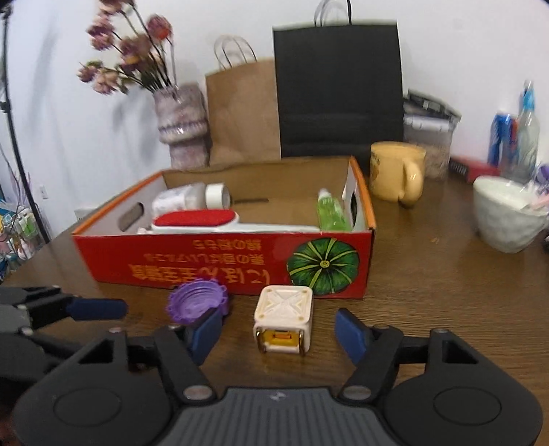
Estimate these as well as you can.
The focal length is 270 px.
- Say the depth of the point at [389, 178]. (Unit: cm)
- 39.4 centimetres.
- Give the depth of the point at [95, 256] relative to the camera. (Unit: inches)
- 10.6 inches.
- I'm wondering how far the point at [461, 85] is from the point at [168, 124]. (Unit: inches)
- 28.0 inches.
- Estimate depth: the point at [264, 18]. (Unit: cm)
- 52.6 centimetres.
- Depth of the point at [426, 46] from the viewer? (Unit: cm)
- 44.3 centimetres.
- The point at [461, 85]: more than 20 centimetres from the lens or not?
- Yes.
